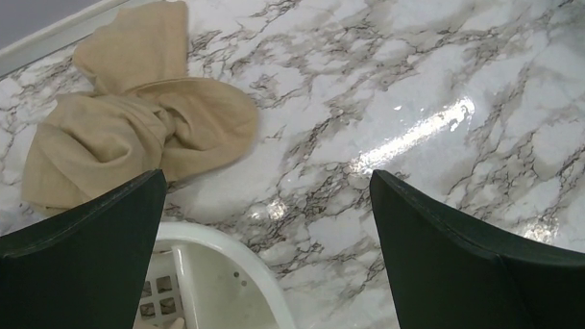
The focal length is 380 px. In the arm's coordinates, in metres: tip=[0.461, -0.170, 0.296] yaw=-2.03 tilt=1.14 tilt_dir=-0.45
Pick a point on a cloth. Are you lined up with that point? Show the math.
Cloth: pixel (148, 117)
Spot straight below the gripper: (283, 213)
Offset right in the picture ≈ -0.130 m
Offset up in the picture ≈ 0.089 m
Picture right, in the arm's axes = (cos(yaw), sin(yaw)) = (cos(-2.03), sin(-2.03)) = (-0.443, -0.896)
Picture up, in the arm's axes = (-sin(yaw), cos(yaw)) = (0.896, -0.443)
Move = offset right * picture right + offset up * picture up = -0.130 * (-0.443, -0.896) + 0.089 * (0.896, -0.443) = (0.137, 0.077) m
Goal = tip + move = (0.461, -0.170) + (0.137, 0.077) = (0.598, -0.093) m
Length of the move = sqrt(0.137^2 + 0.077^2) = 0.157 m
Lined up (within 0.02 m)? 0.157 >= 0.02, so no
